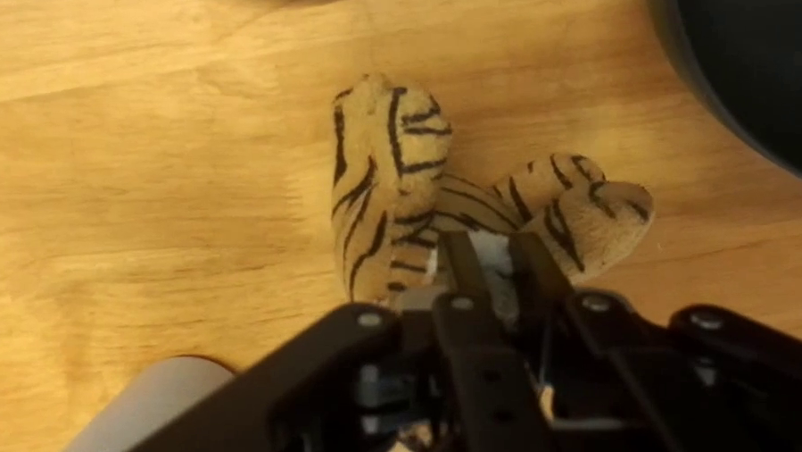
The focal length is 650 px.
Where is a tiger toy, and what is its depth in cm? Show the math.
Pixel: (400, 200)
Opposite edges: (334, 190), (645, 190)
Apparent size = 645 − 334 = 311 px
Real size ≈ 9.5 cm
Depth = focal length × real size ÷ apparent size = 650 × 9.5 ÷ 311 = 19.9 cm
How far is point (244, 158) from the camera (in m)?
0.255
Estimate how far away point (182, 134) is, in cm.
25.2
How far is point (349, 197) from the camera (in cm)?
20.0
